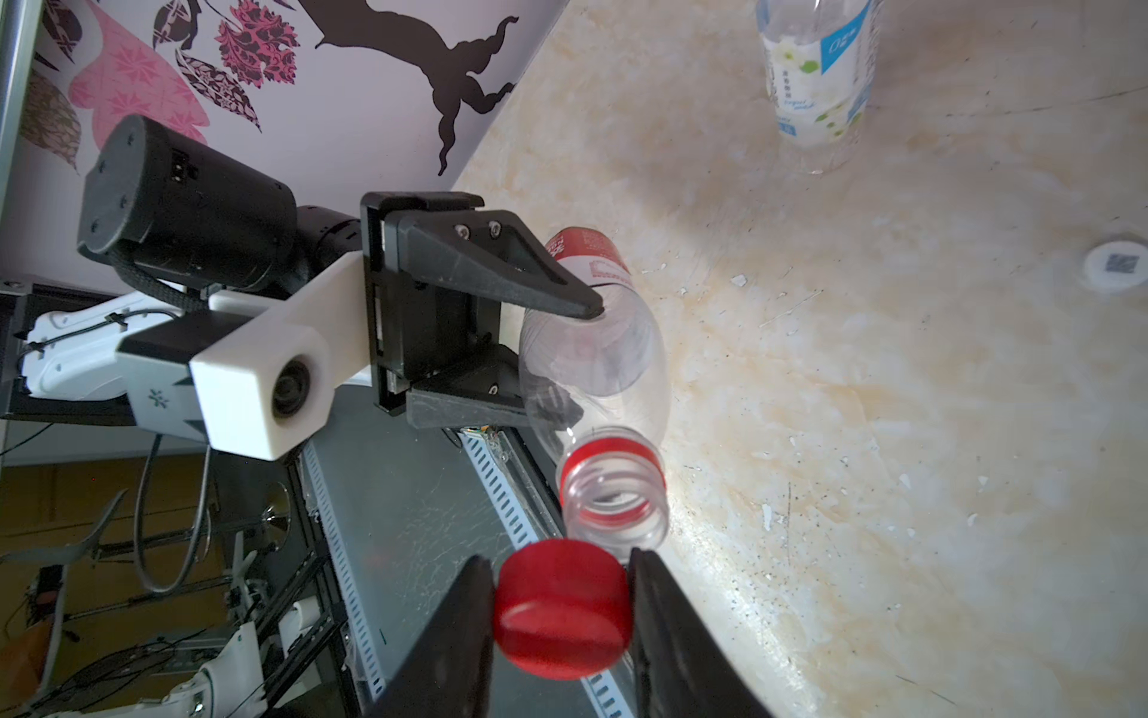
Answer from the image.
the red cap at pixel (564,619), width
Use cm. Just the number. 2.8
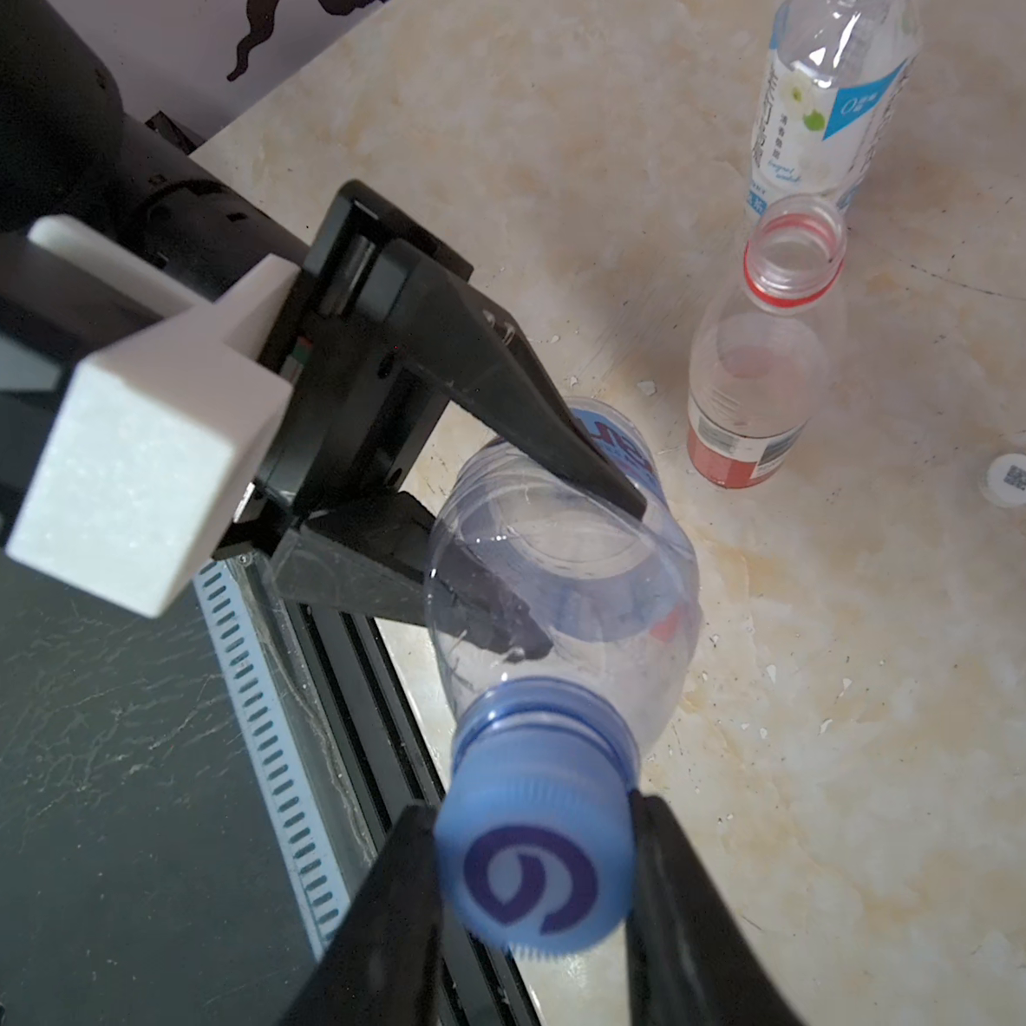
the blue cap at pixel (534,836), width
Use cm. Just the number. 2.8
